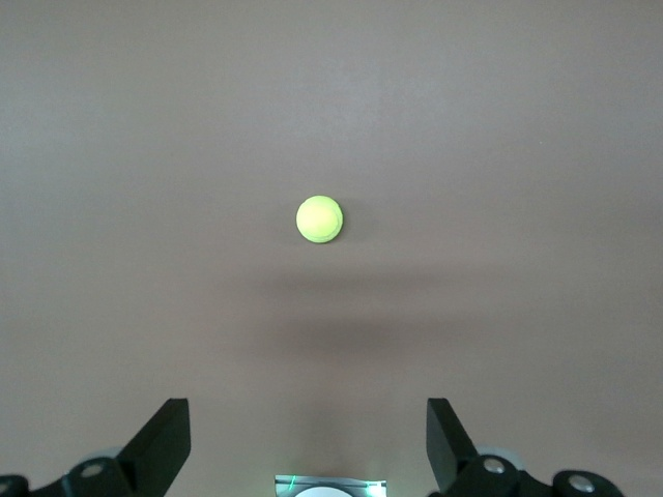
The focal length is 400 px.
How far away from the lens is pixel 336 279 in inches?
24.35

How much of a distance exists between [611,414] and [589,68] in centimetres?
51.3

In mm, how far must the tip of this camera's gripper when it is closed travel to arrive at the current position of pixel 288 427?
564

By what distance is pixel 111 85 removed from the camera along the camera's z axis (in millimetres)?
593

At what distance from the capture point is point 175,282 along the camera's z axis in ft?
2.110

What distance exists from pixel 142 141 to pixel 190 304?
0.264 m

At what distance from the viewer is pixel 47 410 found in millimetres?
713

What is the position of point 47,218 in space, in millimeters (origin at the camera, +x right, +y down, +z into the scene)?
(-465, -55, 643)

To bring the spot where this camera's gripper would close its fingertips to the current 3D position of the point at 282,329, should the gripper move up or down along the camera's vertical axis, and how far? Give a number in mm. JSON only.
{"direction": "down", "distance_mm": 60}

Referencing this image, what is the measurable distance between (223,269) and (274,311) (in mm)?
103

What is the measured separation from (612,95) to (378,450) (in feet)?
2.080

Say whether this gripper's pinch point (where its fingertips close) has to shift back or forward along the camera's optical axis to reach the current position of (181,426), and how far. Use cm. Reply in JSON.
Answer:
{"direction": "back", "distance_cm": 1.9}

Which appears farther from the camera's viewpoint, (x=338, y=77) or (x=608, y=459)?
(x=608, y=459)

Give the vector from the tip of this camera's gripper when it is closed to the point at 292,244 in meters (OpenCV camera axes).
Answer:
(-0.054, -0.075, 0.451)

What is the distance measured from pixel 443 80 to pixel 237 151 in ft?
1.019

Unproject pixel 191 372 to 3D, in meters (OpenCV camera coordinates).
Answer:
(-0.241, 0.200, 0.671)

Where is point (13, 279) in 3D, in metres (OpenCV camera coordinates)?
(-0.539, 0.044, 0.668)

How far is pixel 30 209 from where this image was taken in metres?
0.642

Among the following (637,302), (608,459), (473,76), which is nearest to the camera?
(473,76)

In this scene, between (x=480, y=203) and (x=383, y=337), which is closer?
(x=480, y=203)

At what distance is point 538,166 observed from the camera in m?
0.561

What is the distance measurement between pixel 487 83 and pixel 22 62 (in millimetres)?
682

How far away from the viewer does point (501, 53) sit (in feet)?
1.764

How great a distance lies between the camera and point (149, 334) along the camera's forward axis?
665 millimetres

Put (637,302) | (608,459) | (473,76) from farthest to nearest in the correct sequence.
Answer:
(608,459), (637,302), (473,76)

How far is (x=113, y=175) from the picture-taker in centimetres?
61.9

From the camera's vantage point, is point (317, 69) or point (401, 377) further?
point (401, 377)
